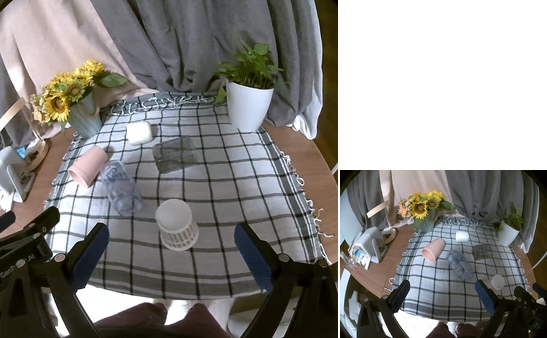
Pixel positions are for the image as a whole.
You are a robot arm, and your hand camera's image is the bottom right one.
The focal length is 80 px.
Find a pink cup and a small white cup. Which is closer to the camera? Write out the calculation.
Pink cup: at (433, 251), depth ≈ 31.9 cm
Small white cup: at (462, 236), depth ≈ 39.2 cm
Compare the depths: 31.9 < 39.2
Closer: pink cup
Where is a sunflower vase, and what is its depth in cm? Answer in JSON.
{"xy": [426, 224], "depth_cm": 45.1}
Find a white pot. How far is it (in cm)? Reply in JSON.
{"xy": [508, 234], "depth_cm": 34.5}
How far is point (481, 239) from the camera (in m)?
0.46
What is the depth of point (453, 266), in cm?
29.7
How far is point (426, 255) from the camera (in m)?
0.36
